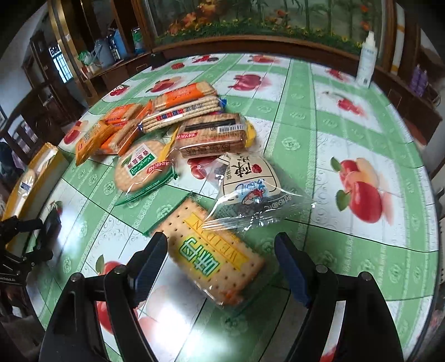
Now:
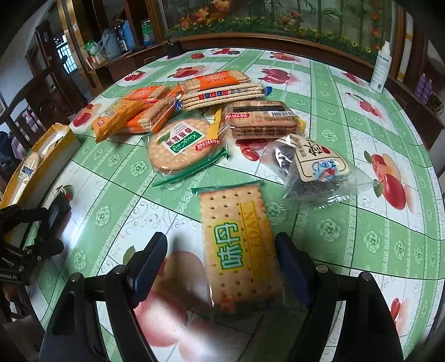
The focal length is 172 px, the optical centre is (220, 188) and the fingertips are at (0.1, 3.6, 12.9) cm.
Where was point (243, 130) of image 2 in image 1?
[188, 151]
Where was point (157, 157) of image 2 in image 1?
[120, 179]
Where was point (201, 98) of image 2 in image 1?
[159, 119]
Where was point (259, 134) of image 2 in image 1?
[204, 153]
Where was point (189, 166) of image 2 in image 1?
[141, 187]
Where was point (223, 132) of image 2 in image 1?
[170, 153]
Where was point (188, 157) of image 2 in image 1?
[141, 180]
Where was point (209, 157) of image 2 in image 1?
[160, 178]
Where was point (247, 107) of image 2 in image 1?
[200, 124]
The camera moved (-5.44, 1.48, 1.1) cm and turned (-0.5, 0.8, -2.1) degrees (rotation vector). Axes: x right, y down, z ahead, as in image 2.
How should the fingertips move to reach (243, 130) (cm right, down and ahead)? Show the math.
In image 1: (188, 151)
Lens distortion: small
Without the rotation = (188, 151) rotated by (0.5, -0.8, 2.1) degrees = (187, 148)
Disparity in x = 187 - 243 = -56 px
Pixels from centre = 187 - 220 = -33 px
Depth = (focal length * move right - pixels from centre * move ahead) / disparity = (172 * (-5.44) - (-33) * 1.1) / (-56) = (-935.68 - (-36.3)) / (-56) = -899.38 / (-56) = 16.1 cm
Right of the camera ≈ 2.3 cm
Down from the camera ≈ -5.7 cm
Offset = (right, down, depth) - fingertips = (2.3, -5.7, 16.1) - (0.1, 3.6, 12.9) = (2.2, -9.3, 3.2) cm
Between the fingers? no
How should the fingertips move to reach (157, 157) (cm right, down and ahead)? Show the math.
In image 1: (120, 179)
Lens distortion: too large to triangulate
Depth by eye ≈ 15.9 cm
Right of the camera ≈ -6.2 cm
Down from the camera ≈ -3.0 cm
Offset = (right, down, depth) - fingertips = (-6.2, -3.0, 15.9) - (0.1, 3.6, 12.9) = (-6.3, -6.6, 3.0) cm
Between the fingers? no
